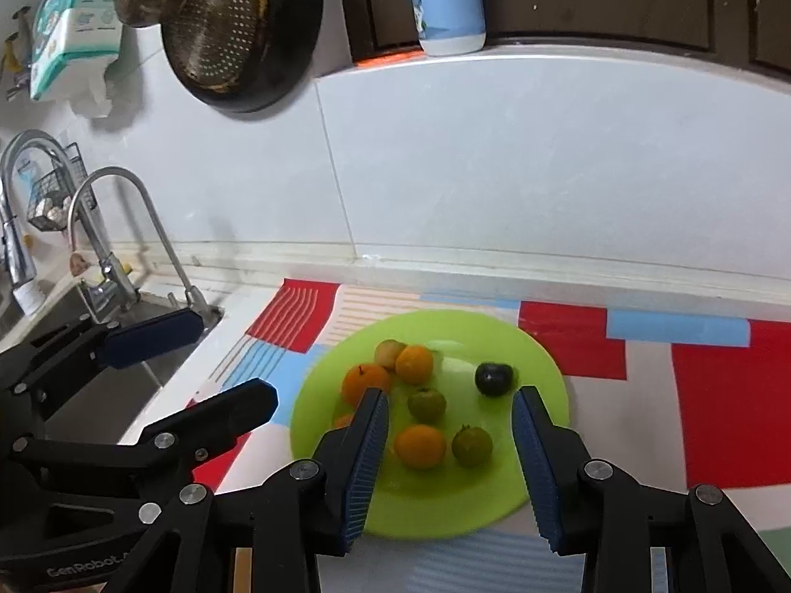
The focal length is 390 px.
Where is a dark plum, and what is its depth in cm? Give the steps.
Pixel: (493, 378)
Opposite edges: (474, 380), (514, 380)
Apparent span = 514 − 474 = 40 px
True span ≈ 3.1 cm
Depth = focal length × true span ÷ apparent span = 390 × 3.1 ÷ 40 = 30.2 cm
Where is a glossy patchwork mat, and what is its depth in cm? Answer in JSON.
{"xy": [751, 401], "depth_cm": 25.2}
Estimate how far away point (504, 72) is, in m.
0.265
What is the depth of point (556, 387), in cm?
28.5
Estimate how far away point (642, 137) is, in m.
0.264
